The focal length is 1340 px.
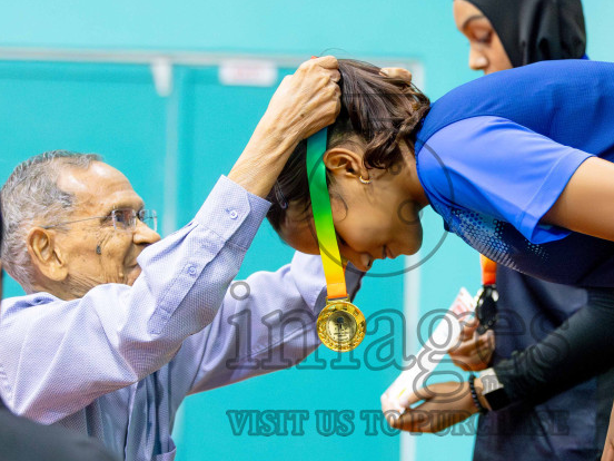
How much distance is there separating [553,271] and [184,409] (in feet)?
11.6

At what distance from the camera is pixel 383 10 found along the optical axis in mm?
5418

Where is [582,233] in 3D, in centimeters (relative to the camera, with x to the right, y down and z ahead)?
(36, 0, 172)

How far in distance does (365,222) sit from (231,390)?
3.30 meters

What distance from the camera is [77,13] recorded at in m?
5.42

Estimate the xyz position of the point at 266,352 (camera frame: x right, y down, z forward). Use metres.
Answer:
(-0.06, 0.20, 2.17)

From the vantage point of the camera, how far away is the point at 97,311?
1787 millimetres

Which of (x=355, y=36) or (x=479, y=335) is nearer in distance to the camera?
(x=479, y=335)

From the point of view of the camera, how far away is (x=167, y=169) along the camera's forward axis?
5.38 m

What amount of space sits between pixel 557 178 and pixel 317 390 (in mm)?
3634

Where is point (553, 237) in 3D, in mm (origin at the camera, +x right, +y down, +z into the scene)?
(323, 9, 1739)

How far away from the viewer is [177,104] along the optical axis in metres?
5.40

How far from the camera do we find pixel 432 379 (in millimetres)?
3056

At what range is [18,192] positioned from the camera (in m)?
2.16

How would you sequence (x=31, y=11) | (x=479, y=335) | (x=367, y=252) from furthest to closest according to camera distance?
(x=31, y=11), (x=479, y=335), (x=367, y=252)

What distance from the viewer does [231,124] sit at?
5.40 metres

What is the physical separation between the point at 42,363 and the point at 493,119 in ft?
2.22

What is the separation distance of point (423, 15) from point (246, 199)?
3763mm

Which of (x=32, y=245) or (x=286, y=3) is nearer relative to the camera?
(x=32, y=245)

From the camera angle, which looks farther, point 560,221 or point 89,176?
point 89,176

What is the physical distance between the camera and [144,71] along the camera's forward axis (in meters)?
5.43

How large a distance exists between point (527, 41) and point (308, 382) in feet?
9.05

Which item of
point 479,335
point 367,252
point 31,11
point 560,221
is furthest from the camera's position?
point 31,11
